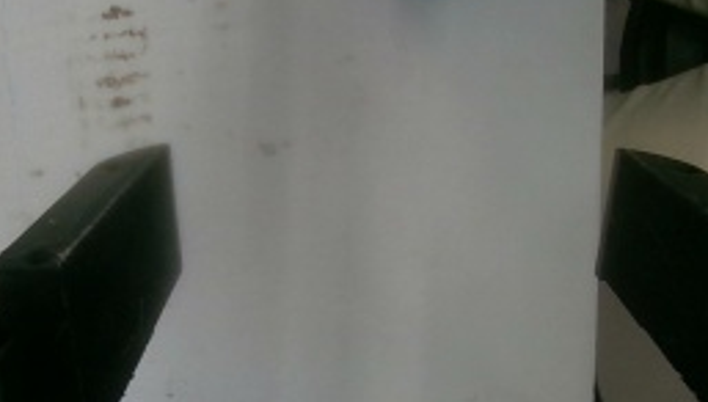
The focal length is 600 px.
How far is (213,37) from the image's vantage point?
11.49 inches

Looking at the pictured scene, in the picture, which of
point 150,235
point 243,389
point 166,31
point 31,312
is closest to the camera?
point 31,312

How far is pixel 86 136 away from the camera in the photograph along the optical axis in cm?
30.4

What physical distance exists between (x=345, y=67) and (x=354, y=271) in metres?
0.102

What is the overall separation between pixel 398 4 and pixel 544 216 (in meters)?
0.125

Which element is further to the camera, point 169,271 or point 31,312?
point 169,271

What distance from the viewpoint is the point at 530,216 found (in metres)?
0.297

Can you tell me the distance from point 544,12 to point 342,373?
0.673ft

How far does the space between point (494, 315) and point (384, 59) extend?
0.455ft

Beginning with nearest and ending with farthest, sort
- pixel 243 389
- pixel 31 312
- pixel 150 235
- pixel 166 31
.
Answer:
pixel 31 312 < pixel 150 235 < pixel 166 31 < pixel 243 389

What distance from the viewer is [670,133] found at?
415 mm

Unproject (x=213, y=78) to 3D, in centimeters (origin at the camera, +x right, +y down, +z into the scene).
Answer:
(-7.1, -6.2, 29.5)

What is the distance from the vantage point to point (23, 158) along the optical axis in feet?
1.011

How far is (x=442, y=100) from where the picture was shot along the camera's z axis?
0.953 ft

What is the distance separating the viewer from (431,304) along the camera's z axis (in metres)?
0.307

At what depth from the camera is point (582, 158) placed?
29.1 centimetres

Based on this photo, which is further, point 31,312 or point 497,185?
point 497,185

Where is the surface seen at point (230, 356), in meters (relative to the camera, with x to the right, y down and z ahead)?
(-0.065, 0.081, 0.318)

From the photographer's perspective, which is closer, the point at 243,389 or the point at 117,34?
the point at 117,34

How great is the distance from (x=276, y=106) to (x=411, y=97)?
0.219 ft

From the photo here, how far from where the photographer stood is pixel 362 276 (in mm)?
307

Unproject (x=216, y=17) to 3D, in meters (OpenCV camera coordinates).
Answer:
(-0.069, -0.091, 0.290)

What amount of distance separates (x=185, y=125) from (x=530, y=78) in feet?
0.563
